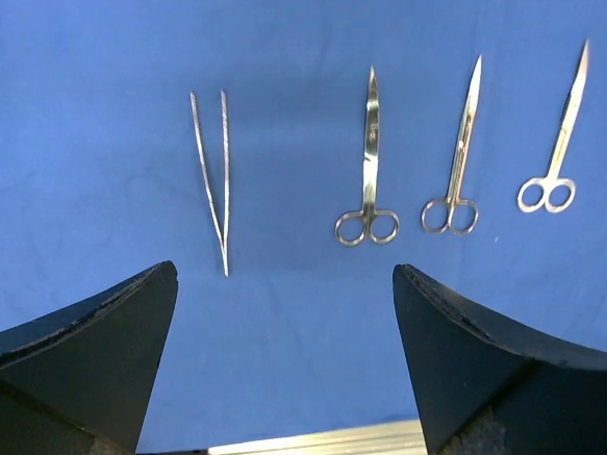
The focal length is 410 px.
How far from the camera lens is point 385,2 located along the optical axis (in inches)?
10.77

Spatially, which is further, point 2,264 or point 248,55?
point 2,264

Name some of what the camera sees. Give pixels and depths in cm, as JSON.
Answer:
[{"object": "tweezers", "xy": [227, 178], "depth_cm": 29.5}]

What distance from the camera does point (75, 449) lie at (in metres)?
0.08

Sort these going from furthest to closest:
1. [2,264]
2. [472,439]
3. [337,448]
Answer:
[337,448], [2,264], [472,439]

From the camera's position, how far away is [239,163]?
0.967 feet

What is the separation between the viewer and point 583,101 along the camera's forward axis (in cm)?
32.4

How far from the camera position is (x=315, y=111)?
0.29 meters

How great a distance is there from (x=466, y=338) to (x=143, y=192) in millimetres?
257

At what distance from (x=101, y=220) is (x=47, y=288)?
0.07 metres

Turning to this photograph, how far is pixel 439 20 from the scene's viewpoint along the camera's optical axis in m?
0.28

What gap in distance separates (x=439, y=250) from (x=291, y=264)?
0.422 feet

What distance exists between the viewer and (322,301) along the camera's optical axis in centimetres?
34.8

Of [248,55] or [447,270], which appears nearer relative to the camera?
[248,55]

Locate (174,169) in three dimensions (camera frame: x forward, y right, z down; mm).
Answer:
(288, -91, -41)

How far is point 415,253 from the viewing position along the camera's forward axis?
0.35 metres

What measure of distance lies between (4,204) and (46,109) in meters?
0.07

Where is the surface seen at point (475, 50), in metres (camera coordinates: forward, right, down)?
(0.295, 0.125, -0.129)
